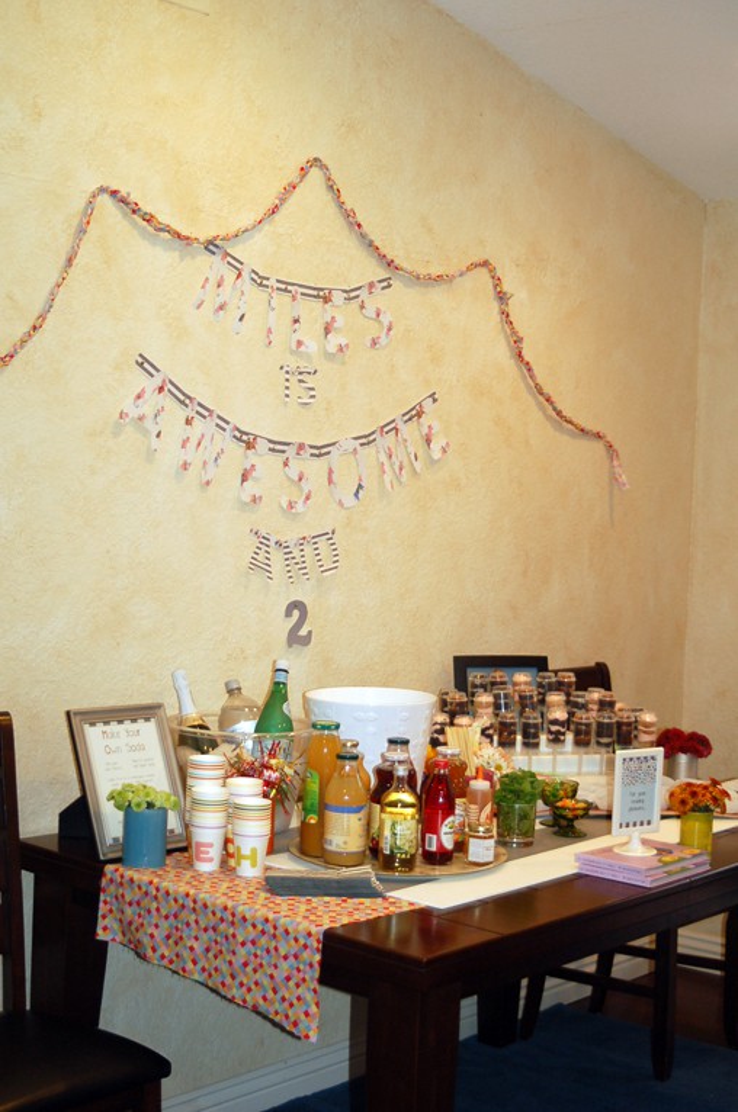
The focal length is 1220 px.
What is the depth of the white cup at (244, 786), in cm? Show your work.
Edges: (225, 786), (263, 786)
Real size ~ 6.2 cm
Apparent size = 263 - 225 = 38 px
Distance = focal length * real size / apparent size = 1220 * 6.2 / 38 = 199.1 cm
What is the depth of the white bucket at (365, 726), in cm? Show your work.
Edges: (304, 710), (434, 710)
Real size ~ 23.6 cm
Apparent size = 434 - 304 = 130 px
Distance = focal length * real size / apparent size = 1220 * 23.6 / 130 = 221.5 cm
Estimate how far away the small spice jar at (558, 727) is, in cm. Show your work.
Edges: (557, 705), (557, 745)
Real size ~ 9.1 cm
Apparent size = 745 - 705 = 40 px
Distance = focal length * real size / apparent size = 1220 * 9.1 / 40 = 277.6 cm
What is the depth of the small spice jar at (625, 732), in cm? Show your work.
Edges: (625, 709), (625, 749)
Real size ~ 9.3 cm
Apparent size = 749 - 709 = 40 px
Distance = focal length * real size / apparent size = 1220 * 9.3 / 40 = 283.6 cm
